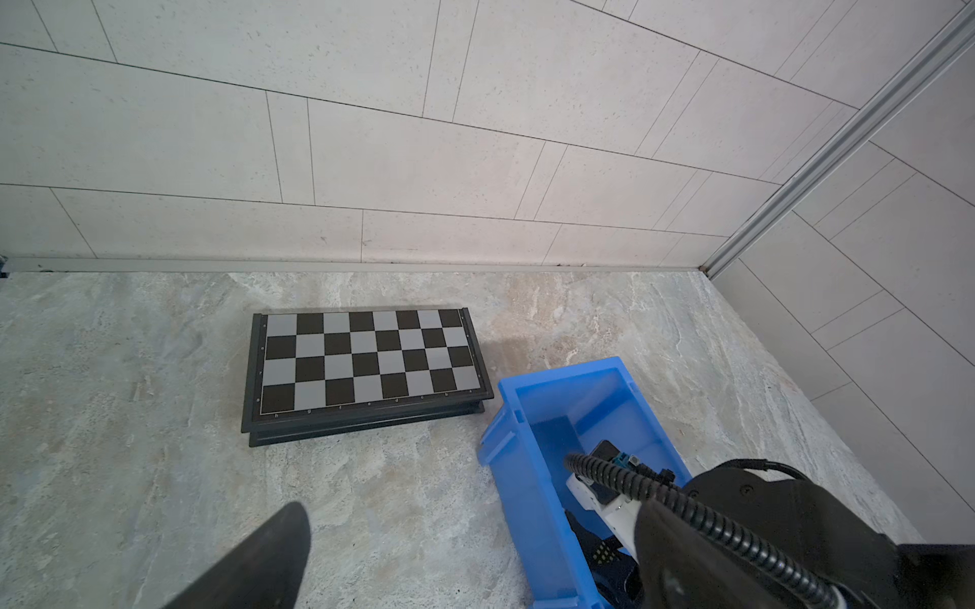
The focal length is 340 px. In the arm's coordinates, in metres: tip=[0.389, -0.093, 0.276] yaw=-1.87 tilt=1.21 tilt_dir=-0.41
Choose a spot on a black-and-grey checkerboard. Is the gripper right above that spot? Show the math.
Black-and-grey checkerboard: at (340, 360)
Going straight down, the gripper lands at: (390, 594)
Gap right in the image ≈ -0.085 m
Gap up in the image ≈ 0.179 m
Image right, in the arm's axes = (cos(yaw), sin(yaw)) = (cos(-1.87), sin(-1.87)) = (-0.295, -0.956)
Image up, in the arm's axes = (-sin(yaw), cos(yaw)) = (0.956, -0.295)
Move = gap right × image right + gap up × image up = -0.085 × (-0.295, -0.956) + 0.179 × (0.956, -0.295) = (0.196, 0.028) m
New position = tip + move = (0.389, -0.093) + (0.196, 0.028) = (0.585, -0.065) m
Distance to move = √(0.196² + 0.028²) = 0.198 m
Lined up (within 0.02 m)? 0.198 ≥ 0.02, so no
